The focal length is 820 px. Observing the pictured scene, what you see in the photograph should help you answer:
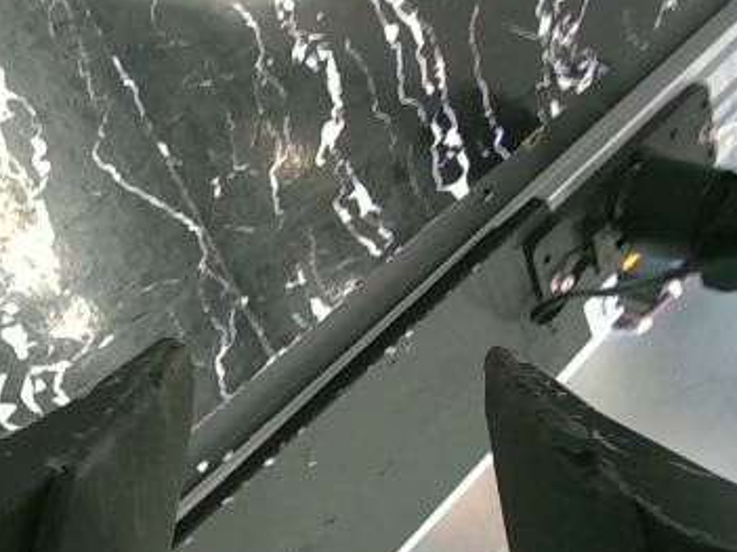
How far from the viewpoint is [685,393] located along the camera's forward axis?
2.213 ft

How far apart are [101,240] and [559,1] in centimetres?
28.7

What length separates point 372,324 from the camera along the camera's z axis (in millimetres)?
429

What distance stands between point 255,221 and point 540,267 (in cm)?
20.1

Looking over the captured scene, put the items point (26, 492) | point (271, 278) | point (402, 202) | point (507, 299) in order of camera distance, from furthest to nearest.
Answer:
point (507, 299), point (402, 202), point (271, 278), point (26, 492)

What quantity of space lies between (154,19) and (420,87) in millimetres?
145

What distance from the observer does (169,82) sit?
12.49 inches

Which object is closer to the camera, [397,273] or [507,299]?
[397,273]

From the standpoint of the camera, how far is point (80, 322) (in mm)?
319

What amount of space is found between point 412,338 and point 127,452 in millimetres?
346

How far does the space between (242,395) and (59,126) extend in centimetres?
15.2

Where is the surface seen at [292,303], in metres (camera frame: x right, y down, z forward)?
(-0.036, 0.013, 0.387)

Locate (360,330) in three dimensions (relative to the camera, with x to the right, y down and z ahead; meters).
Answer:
(-0.004, 0.028, 0.424)

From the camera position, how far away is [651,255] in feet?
1.698

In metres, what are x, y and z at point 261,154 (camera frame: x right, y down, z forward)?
(-0.046, -0.053, 0.354)

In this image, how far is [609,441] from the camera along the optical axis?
0.330ft

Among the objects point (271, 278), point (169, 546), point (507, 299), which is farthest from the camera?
point (507, 299)

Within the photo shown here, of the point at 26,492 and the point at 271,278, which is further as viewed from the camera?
the point at 271,278

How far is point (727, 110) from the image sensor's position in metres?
0.603

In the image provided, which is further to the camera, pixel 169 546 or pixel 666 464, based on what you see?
pixel 169 546

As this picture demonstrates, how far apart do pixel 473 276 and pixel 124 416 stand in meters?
0.370

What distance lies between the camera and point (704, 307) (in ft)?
2.158

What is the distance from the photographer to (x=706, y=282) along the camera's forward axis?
1.564 feet
